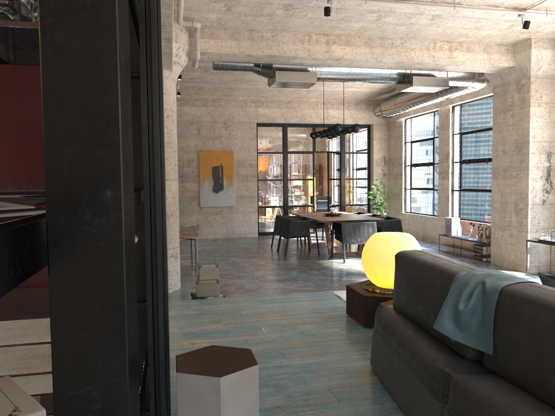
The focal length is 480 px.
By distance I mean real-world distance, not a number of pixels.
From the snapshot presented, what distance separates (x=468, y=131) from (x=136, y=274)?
9.51 m

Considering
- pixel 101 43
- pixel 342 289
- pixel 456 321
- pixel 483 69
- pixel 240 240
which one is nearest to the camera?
pixel 101 43

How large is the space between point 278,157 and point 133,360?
13226 mm

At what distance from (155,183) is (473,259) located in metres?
8.88

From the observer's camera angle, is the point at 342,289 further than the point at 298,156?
No

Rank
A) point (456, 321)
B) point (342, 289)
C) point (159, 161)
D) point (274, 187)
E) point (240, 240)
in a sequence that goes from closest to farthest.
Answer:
point (159, 161)
point (456, 321)
point (342, 289)
point (240, 240)
point (274, 187)

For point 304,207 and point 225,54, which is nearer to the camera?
point 225,54

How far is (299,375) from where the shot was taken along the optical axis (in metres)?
2.63

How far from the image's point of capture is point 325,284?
7.06 m

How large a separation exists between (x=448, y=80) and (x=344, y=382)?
674 centimetres

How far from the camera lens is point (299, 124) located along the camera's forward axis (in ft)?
44.2

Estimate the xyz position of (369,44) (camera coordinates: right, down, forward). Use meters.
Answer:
(1.38, -2.44, 7.18)

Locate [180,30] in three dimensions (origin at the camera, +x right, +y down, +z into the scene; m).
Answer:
(-1.28, -2.35, 6.37)

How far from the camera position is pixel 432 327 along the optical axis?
212cm

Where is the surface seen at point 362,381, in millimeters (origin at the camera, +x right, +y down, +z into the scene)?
(450, 921, 2548)

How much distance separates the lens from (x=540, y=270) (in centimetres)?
777

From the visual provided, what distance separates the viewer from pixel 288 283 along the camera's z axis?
7.13m

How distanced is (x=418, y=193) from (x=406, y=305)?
10.5 m

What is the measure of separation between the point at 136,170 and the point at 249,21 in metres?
4.89

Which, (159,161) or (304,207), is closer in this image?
(159,161)

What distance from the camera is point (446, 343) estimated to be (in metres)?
2.01

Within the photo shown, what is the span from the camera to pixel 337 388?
2470 mm

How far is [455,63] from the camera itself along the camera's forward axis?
295 inches
